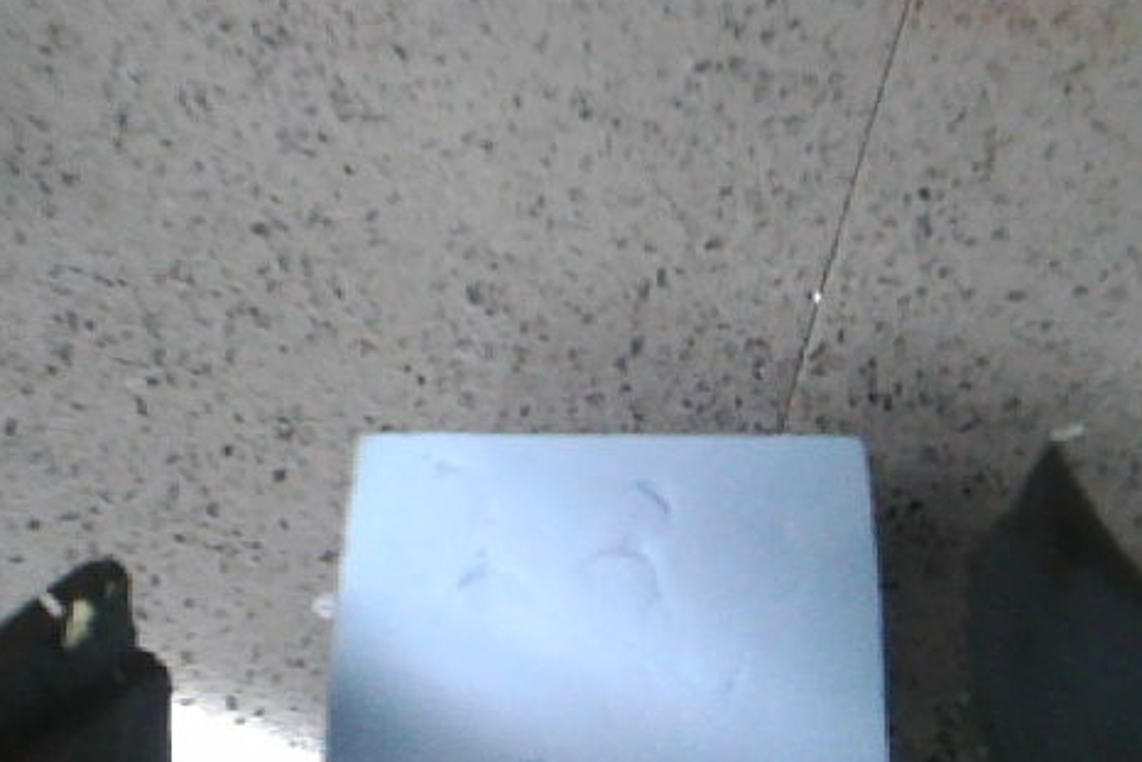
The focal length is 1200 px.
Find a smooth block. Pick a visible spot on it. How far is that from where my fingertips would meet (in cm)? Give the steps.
Where the fingertips would meet: at (561, 641), depth ≈ 11.7 cm
Smooth block: at (606, 645), depth ≈ 13.2 cm
Ahead = object depth - fingertip depth = 13.2 - 11.7 = 1.5 cm
Right of the fingertips ≈ 0.5 cm
Down from the fingertips ≈ 0.5 cm
Distance = √(ahead² + right² + down²) = √(1.5² + 0.5² + 0.5²) = 1.7 cm
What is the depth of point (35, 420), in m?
0.212
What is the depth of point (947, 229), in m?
0.202
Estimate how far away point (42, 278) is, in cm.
22.0
